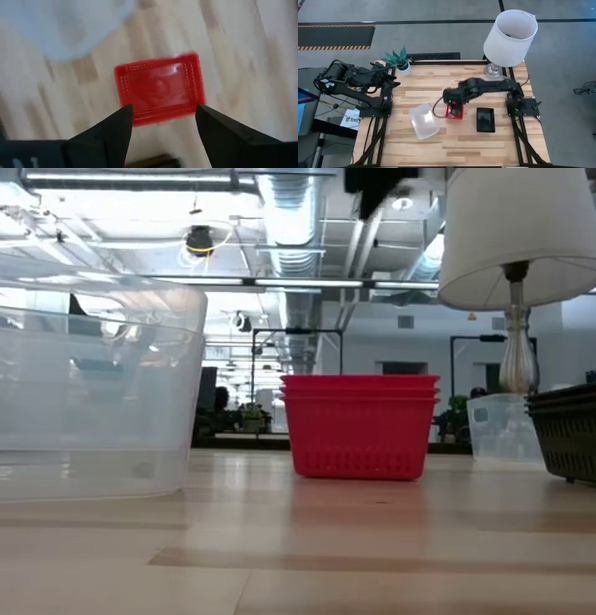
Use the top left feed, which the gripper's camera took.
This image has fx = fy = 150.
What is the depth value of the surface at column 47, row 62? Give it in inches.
12.8 in
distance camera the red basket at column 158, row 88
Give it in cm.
34.2 cm
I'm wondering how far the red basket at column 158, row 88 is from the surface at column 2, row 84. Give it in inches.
13.2 in
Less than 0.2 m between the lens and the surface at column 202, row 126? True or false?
True
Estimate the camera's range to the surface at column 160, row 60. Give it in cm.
33.9 cm
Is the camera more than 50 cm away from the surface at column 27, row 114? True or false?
False
